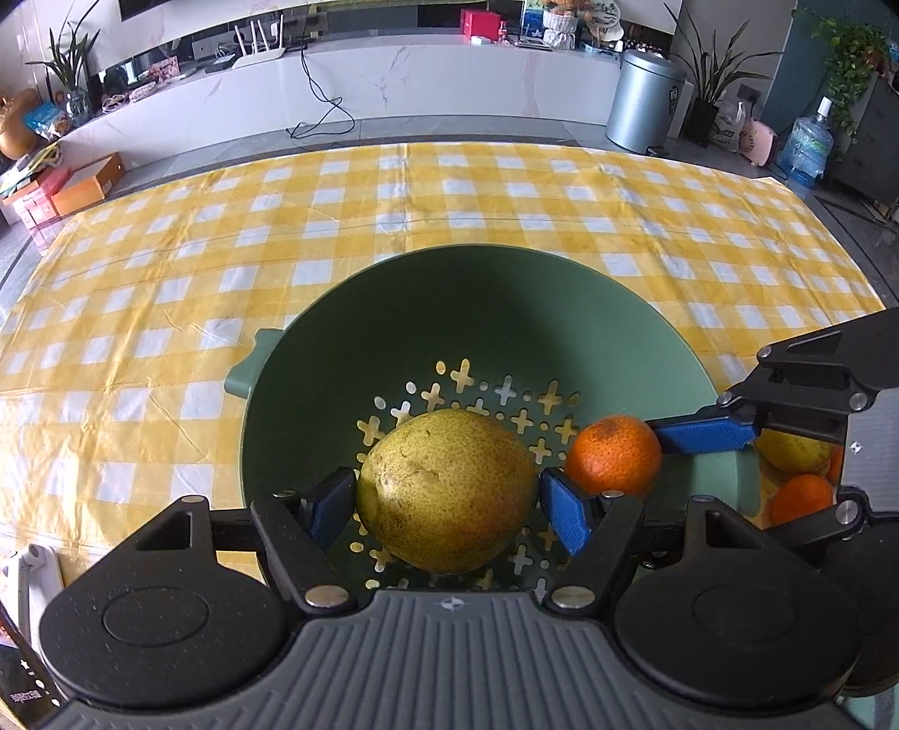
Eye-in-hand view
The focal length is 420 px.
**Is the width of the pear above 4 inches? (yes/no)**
No.

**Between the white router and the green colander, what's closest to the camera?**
The green colander.

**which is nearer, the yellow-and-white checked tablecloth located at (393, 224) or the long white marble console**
The yellow-and-white checked tablecloth.

